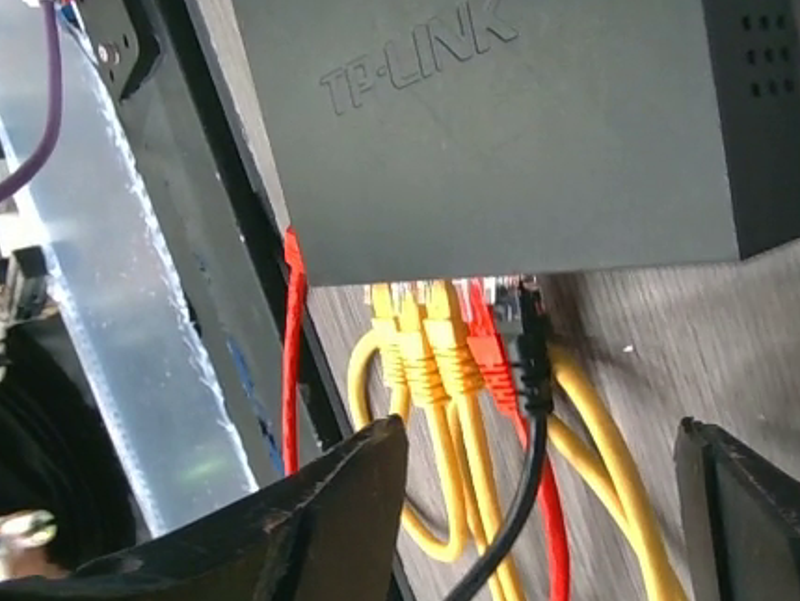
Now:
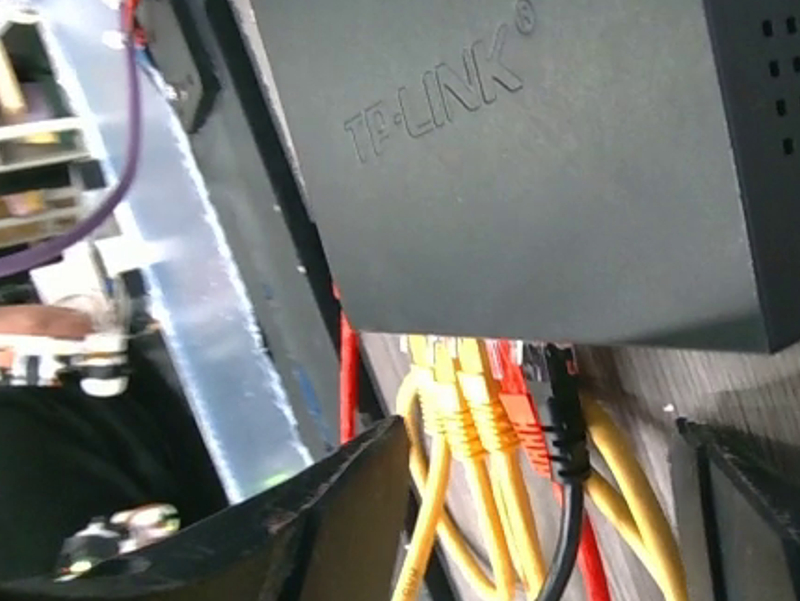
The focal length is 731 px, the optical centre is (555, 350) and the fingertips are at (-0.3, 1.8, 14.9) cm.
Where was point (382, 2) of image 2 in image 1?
out of view
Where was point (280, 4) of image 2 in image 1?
out of view
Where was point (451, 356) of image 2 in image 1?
[418, 303]
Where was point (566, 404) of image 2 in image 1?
[534, 342]
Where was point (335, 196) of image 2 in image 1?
[304, 150]
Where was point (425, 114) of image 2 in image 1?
[412, 66]
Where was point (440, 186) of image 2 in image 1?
[423, 134]
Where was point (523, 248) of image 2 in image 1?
[507, 187]
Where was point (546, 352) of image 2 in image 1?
[518, 292]
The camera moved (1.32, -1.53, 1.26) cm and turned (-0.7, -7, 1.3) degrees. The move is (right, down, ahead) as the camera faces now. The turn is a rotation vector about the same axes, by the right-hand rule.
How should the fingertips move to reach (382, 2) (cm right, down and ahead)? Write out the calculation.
Match in image 1: out of view, so can't triangulate
Depth ≈ 14.4 cm
Right of the camera = (x - centre x) × depth / focal length = (382 - 555) × 14.4 / 731 = -3.4 cm
Down from the camera = (y - centre y) × depth / focal length = (2 - 350) × 14.4 / 731 = -6.9 cm
Offset = (right, down, depth) - fingertips = (-3.4, -6.9, 14.4) - (-0.3, 1.8, 14.9) = (-3.1, -8.7, -0.5) cm
Between the fingers? no
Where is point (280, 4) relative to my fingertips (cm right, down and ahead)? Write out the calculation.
Match in image 1: out of view, so can't triangulate
Depth ≈ 18.4 cm
Right of the camera = (x - centre x) × depth / focal length = (280 - 555) × 18.4 / 731 = -6.9 cm
Down from the camera = (y - centre y) × depth / focal length = (4 - 350) × 18.4 / 731 = -8.7 cm
Offset = (right, down, depth) - fingertips = (-6.9, -8.7, 18.4) - (-0.3, 1.8, 14.9) = (-6.6, -10.5, 3.5) cm
Between the fingers? no
